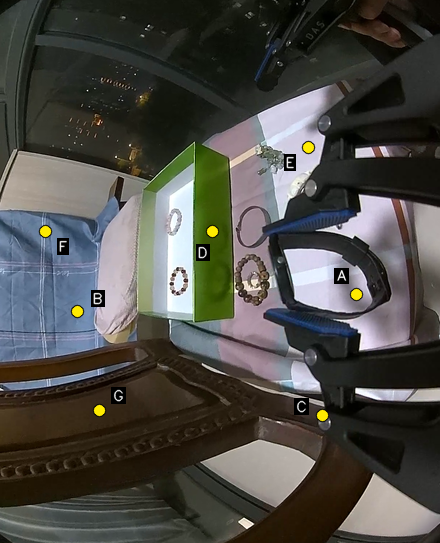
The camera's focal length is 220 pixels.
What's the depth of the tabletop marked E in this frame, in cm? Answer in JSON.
{"estimate_cm": 24.3}
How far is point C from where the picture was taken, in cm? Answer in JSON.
{"estimate_cm": 6.3}
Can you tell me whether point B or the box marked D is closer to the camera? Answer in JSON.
{"estimate": "box marked D"}
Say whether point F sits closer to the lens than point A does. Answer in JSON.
{"estimate": false}
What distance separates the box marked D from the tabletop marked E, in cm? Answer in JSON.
{"estimate_cm": 18.0}
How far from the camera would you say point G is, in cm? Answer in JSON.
{"estimate_cm": 16.3}
